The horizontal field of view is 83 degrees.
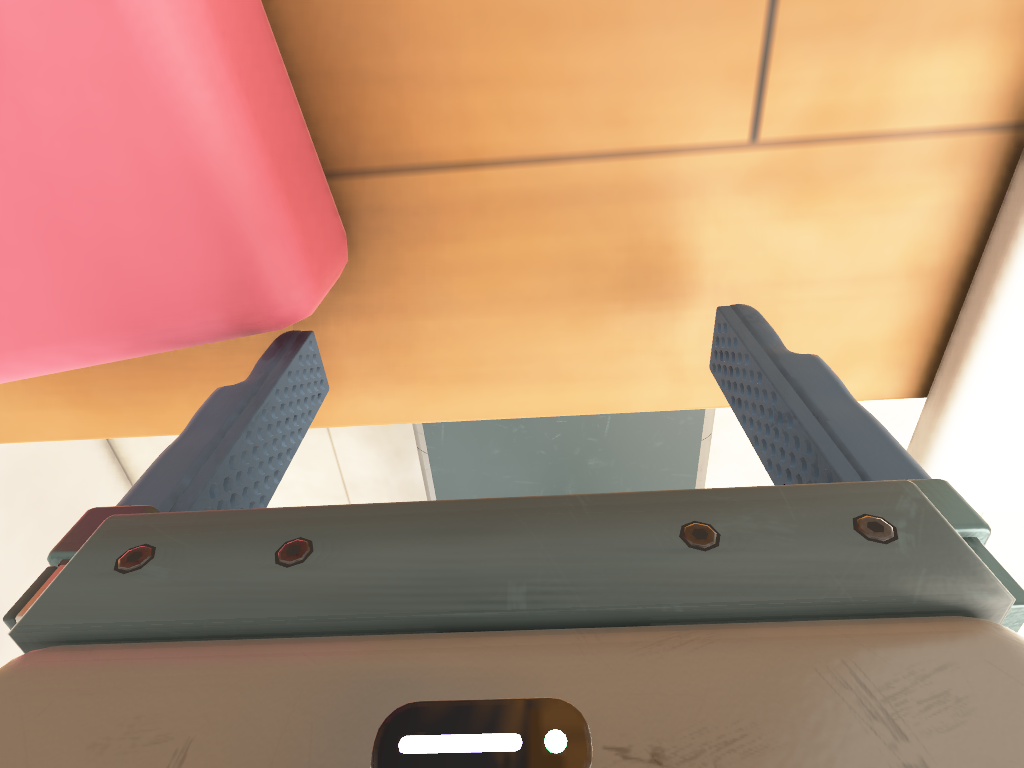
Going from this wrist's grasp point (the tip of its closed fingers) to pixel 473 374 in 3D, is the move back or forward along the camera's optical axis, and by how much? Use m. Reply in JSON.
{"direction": "forward", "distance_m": 0.035}

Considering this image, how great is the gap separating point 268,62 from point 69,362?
8.8 centimetres

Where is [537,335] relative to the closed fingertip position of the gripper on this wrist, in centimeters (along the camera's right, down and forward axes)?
(0.8, -0.6, 2.7)

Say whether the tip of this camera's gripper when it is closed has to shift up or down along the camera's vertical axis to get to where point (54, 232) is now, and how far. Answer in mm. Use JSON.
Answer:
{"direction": "up", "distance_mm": 23}

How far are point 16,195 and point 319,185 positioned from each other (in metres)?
0.062

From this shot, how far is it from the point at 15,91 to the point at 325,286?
0.220ft

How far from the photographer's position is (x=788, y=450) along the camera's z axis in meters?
0.115

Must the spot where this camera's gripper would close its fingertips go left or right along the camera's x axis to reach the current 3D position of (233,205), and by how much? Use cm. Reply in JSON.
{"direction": "left", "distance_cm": 5.9}

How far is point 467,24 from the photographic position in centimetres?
14.5

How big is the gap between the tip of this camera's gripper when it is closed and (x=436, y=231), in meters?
0.044

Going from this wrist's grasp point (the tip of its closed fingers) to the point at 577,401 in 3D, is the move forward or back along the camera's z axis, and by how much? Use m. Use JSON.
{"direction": "forward", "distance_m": 0.041}

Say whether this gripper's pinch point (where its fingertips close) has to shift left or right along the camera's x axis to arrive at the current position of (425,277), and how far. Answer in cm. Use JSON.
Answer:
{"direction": "left", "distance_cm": 2.8}

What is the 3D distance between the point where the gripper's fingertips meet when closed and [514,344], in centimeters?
2.9

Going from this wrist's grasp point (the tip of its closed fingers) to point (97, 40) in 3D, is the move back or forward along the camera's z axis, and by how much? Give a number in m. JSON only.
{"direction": "back", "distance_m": 0.059}

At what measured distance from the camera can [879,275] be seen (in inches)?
7.02

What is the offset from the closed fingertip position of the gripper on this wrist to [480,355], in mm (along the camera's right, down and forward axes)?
(-11, 0, 31)

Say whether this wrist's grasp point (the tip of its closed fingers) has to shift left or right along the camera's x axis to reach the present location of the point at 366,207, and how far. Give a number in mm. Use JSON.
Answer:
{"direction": "left", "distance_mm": 44}

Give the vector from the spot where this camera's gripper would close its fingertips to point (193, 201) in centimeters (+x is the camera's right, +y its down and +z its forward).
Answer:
(-6.7, -2.8, -4.4)

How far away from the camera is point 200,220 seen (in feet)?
0.399

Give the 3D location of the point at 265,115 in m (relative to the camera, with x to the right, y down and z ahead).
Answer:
(-0.054, -0.059, 0.126)
